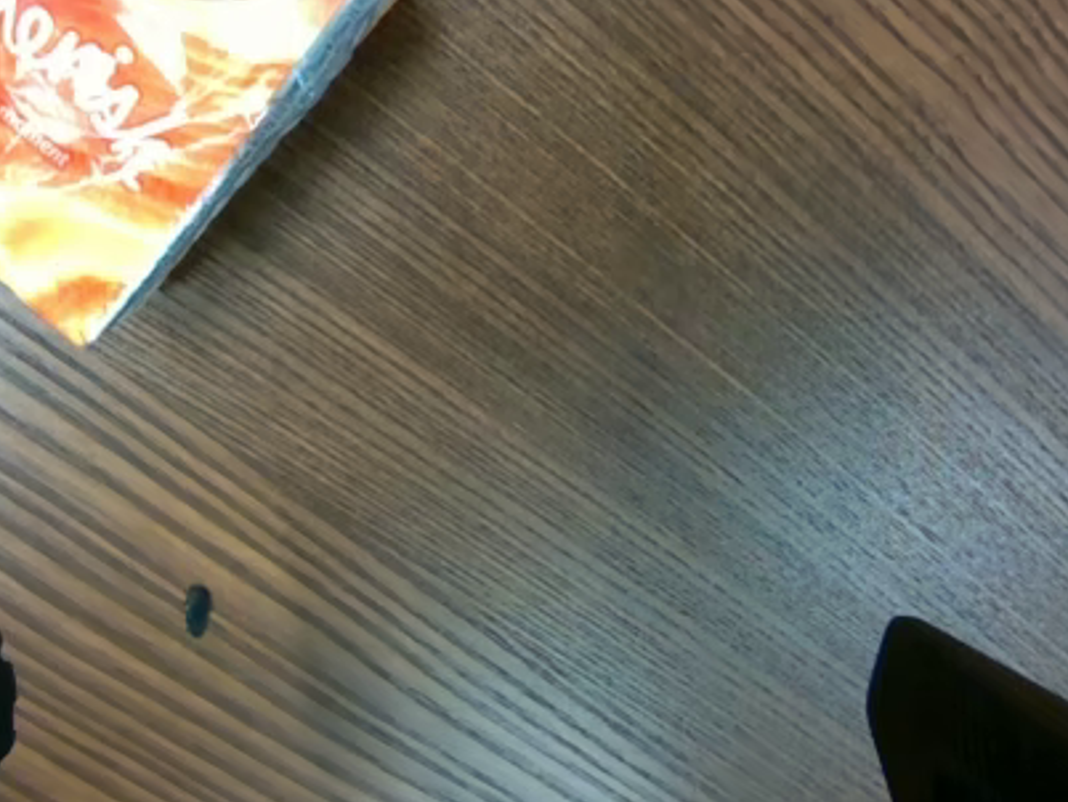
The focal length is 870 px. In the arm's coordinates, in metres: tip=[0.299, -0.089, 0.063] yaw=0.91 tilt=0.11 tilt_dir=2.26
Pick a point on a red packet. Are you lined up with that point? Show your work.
Red packet: at (102, 30)
Going straight down, the gripper lands at: (429, 404)
Gap right in the image ≈ -0.044 m
Gap up in the image ≈ 0.067 m
Image right, in the arm's axes = (cos(yaw), sin(yaw)) = (cos(0.91), sin(0.91)) = (0.614, 0.790)
Image up, in the arm's axes = (-sin(yaw), cos(yaw)) = (-0.790, 0.614)
Move = gap right × image right + gap up × image up = -0.044 × (0.614, 0.790) + 0.067 × (-0.790, 0.614) = (-0.080, 0.006) m
Target = tip + move = (0.299, -0.089) + (-0.080, 0.006) = (0.219, -0.083) m
Length of the move = √((-0.080)² + 0.006²) = 0.080 m
Lined up (within 0.02 m)? 0.080 ≥ 0.02, so no
